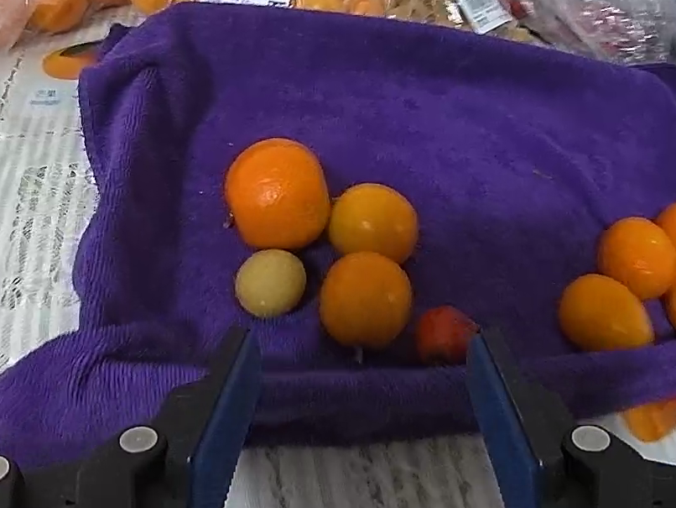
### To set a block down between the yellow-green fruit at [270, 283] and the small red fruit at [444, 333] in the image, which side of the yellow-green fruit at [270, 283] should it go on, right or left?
Right.

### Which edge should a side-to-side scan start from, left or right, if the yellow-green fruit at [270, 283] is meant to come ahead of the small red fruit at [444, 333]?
Left.

